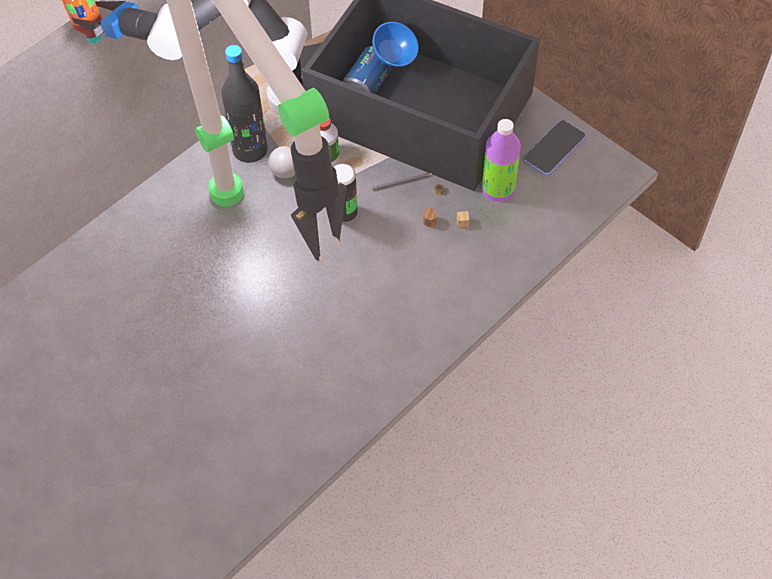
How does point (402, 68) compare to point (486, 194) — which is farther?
point (402, 68)

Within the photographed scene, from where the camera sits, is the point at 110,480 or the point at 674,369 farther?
the point at 674,369

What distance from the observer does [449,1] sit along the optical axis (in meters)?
3.71

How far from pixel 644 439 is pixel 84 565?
4.676 ft

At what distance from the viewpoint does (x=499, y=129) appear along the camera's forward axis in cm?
234.0

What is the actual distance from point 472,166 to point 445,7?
14.47 inches

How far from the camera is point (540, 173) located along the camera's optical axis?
8.316 ft

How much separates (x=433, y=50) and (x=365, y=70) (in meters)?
0.18

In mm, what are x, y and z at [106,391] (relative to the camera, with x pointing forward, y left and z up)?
(2276, 528, -193)

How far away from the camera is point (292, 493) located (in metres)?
2.16

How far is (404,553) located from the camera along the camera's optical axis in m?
2.78

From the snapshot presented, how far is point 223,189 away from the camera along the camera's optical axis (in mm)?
2470

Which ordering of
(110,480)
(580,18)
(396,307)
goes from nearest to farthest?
(110,480) < (396,307) < (580,18)

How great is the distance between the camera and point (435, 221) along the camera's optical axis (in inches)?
96.75

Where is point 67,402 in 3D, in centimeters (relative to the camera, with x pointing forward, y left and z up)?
(226.4, 59.9, -21.3)

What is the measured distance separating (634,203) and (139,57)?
1.37 m

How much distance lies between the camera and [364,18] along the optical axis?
264.1 cm
